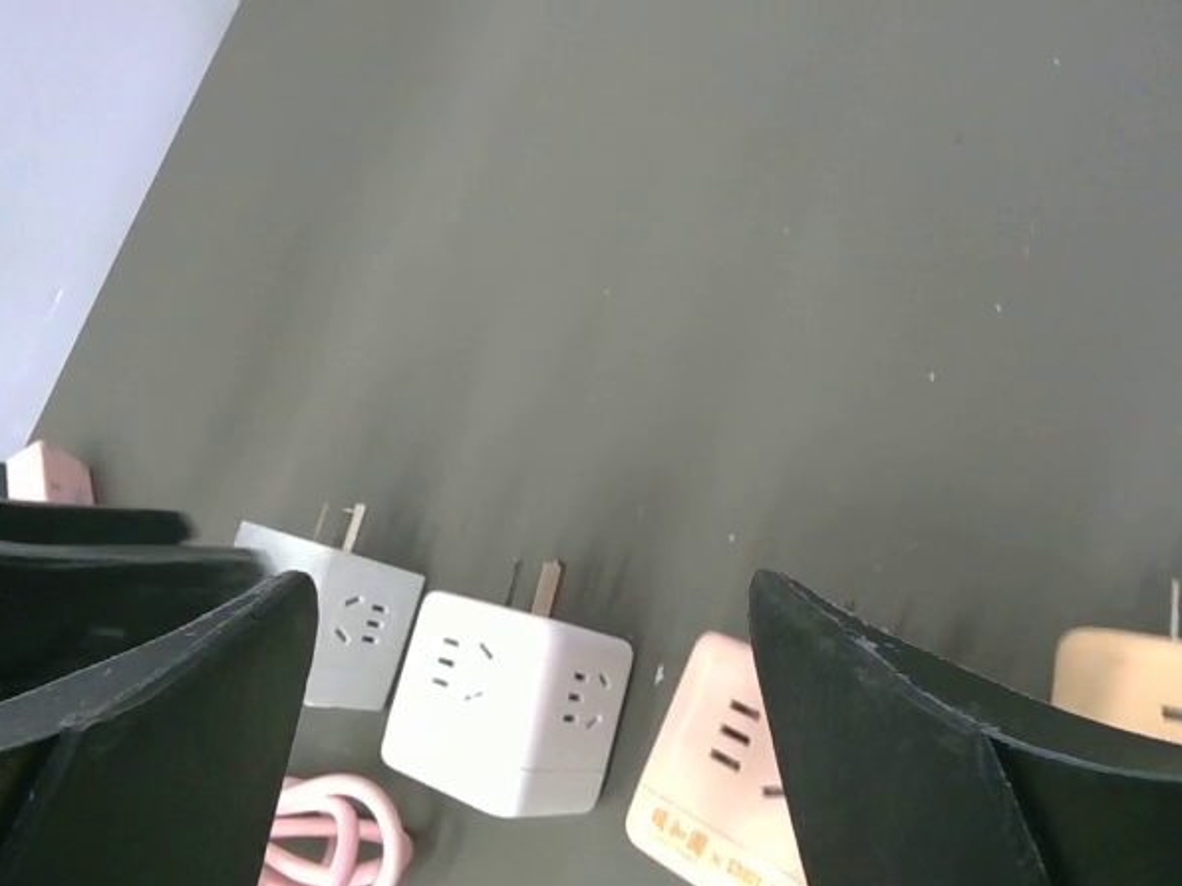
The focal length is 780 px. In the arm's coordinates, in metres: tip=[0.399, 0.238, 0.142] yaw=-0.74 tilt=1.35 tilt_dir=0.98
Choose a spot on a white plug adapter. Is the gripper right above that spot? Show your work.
White plug adapter: pixel (505, 710)
Where the gripper would land: (679, 655)
Error right in the picture: about -0.056 m
Error up in the picture: about -0.009 m
Picture right, in the arm's axes = (cos(yaw), sin(yaw)) = (cos(-0.74), sin(-0.74)) = (0.738, -0.674)
Picture up, in the arm's axes = (-sin(yaw), cos(yaw)) = (0.674, 0.738)
Move = error right * picture right + error up * picture up = -0.056 * (0.738, -0.674) + (-0.009) * (0.674, 0.738) = (-0.047, 0.031) m
Target = tip + move = (0.399, 0.238) + (-0.047, 0.031) = (0.352, 0.269) m
Length of the move = sqrt((-0.047)^2 + 0.031^2) = 0.056 m
Lined up (within 0.02 m)? 0.056 >= 0.02, so no
